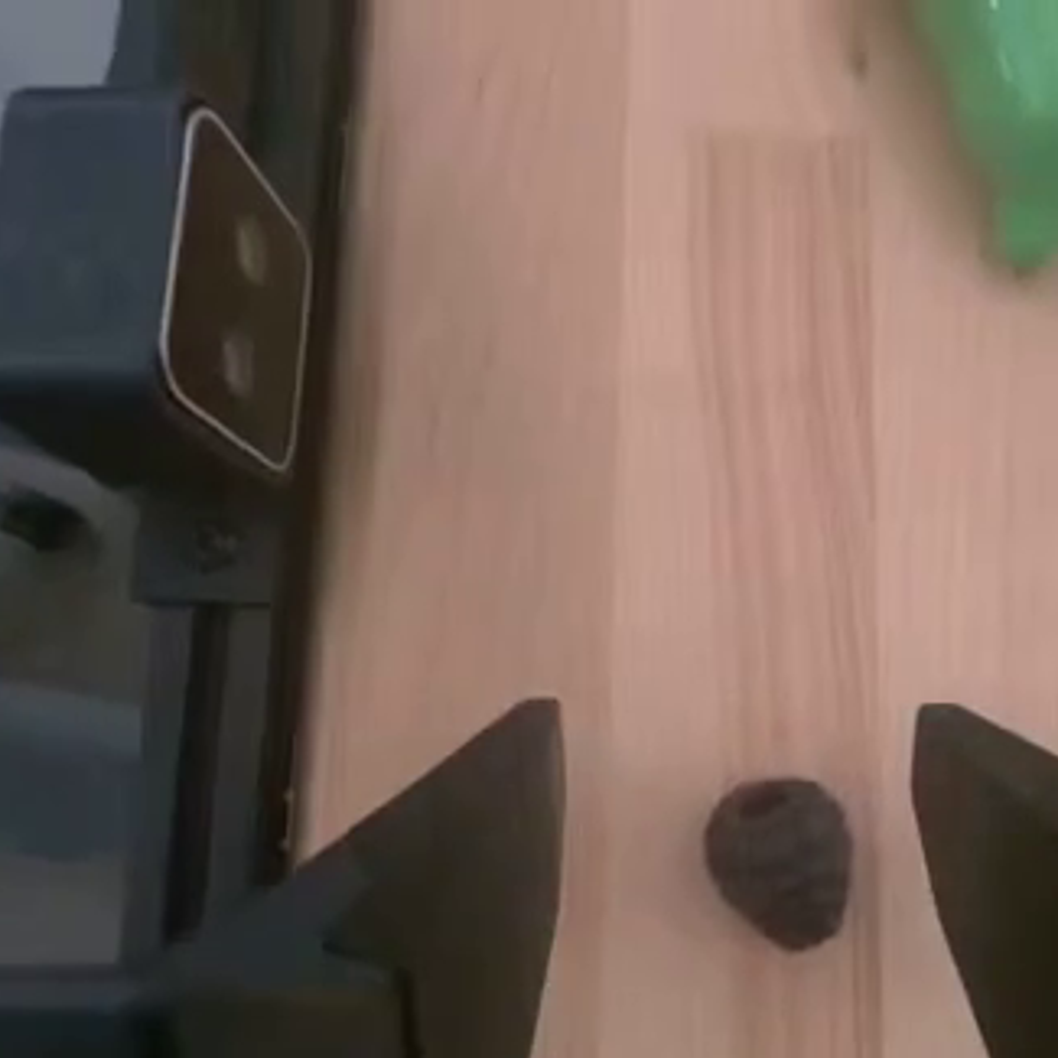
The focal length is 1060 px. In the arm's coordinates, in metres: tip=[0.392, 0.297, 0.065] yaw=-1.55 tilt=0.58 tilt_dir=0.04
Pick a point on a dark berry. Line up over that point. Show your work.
Dark berry: at (782, 861)
Where the gripper would land: (724, 778)
Offset right in the image ≈ 0.008 m
Offset up in the image ≈ -0.013 m
Image right, in the arm's axes = (cos(yaw), sin(yaw)) = (cos(-1.55), sin(-1.55)) = (0.021, -1.000)
Image up, in the arm's axes = (-sin(yaw), cos(yaw)) = (1.000, 0.021)
Move = offset right × image right + offset up × image up = 0.008 × (0.021, -1.000) + (-0.013) × (1.000, 0.021) = (-0.013, -0.008) m
New position = tip + move = (0.392, 0.297) + (-0.013, -0.008) = (0.379, 0.289) m
Length of the move = √((-0.013)² + (-0.008)²) = 0.015 m
Lined up to begin with (within 0.02 m)? 0.015 < 0.02, so yes
